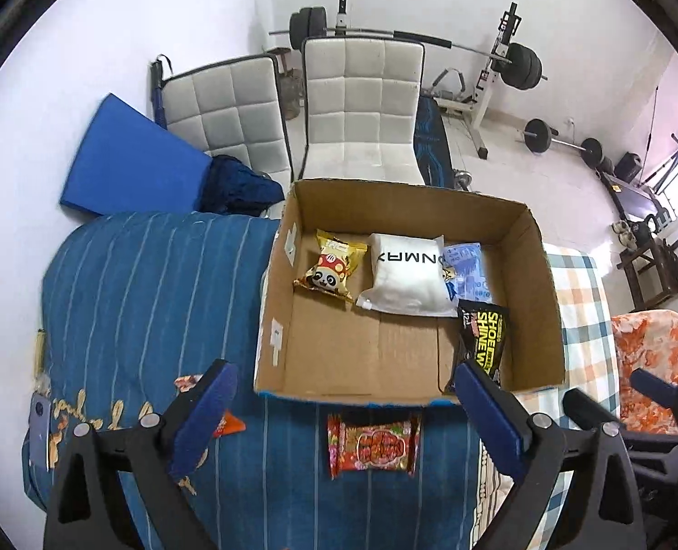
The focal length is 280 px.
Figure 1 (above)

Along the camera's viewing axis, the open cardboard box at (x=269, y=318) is 27.9cm out.
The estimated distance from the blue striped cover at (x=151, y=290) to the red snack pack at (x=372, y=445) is 38.7cm.
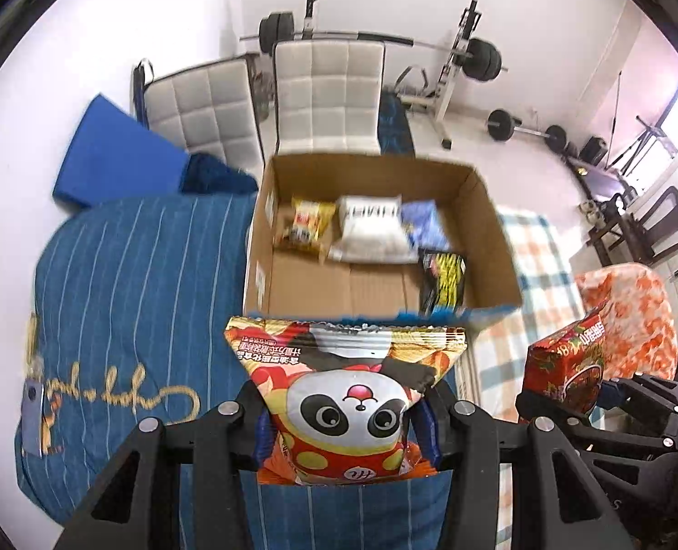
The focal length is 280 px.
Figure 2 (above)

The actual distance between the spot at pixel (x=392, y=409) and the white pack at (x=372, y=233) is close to 32.3cm.
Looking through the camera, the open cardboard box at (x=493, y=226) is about 37.7cm away.
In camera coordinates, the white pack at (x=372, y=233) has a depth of 38.6cm.
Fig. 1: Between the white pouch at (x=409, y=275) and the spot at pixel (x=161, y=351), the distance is 36.1cm.
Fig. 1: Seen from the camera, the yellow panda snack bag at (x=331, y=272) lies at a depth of 34.5cm.
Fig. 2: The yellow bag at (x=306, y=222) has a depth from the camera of 40.0cm.
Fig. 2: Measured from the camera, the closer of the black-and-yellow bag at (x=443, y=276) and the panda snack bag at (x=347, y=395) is the panda snack bag.
